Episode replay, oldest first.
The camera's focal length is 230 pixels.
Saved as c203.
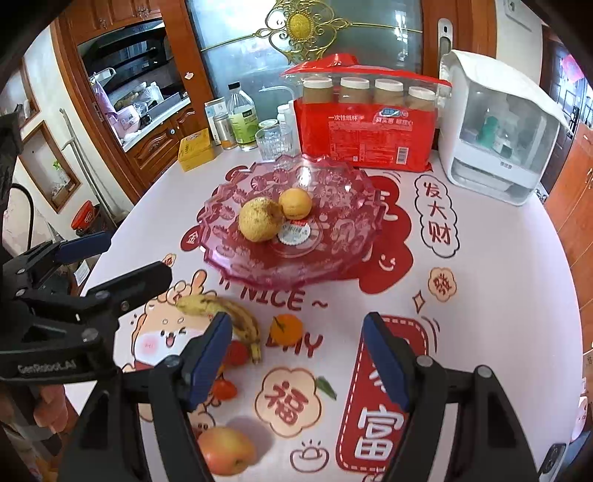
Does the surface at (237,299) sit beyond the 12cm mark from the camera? yes
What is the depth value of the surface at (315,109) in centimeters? 35cm
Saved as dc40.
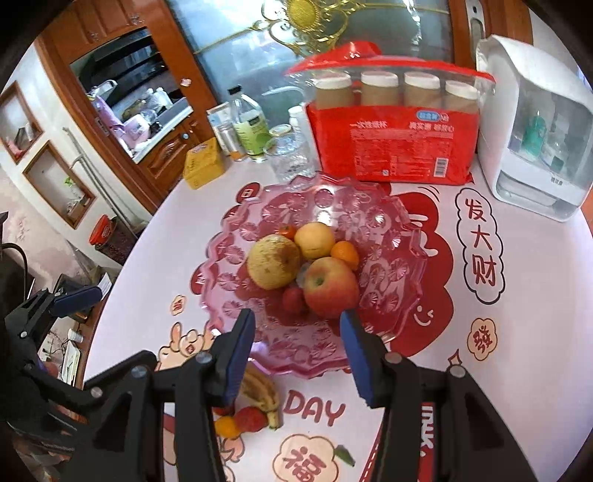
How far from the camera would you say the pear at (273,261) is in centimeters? 26cm
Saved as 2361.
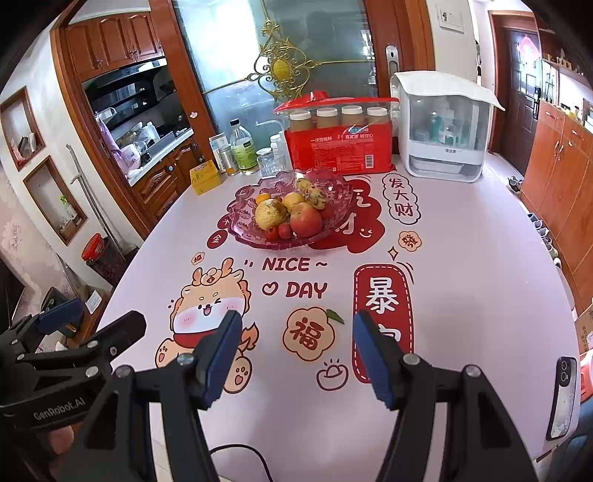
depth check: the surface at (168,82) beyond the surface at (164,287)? yes
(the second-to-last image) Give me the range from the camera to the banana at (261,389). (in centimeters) 22cm
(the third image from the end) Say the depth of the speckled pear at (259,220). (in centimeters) 31cm
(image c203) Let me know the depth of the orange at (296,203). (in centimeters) 34cm
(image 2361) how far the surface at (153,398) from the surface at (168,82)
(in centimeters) 264cm
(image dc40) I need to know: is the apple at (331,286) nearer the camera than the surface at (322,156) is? yes
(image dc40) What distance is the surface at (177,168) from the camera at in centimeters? 126cm
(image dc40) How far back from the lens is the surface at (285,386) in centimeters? 24cm
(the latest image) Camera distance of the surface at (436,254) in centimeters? 37cm
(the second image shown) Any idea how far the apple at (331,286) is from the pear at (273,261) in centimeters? 7cm
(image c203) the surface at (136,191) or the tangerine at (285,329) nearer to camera the tangerine at (285,329)
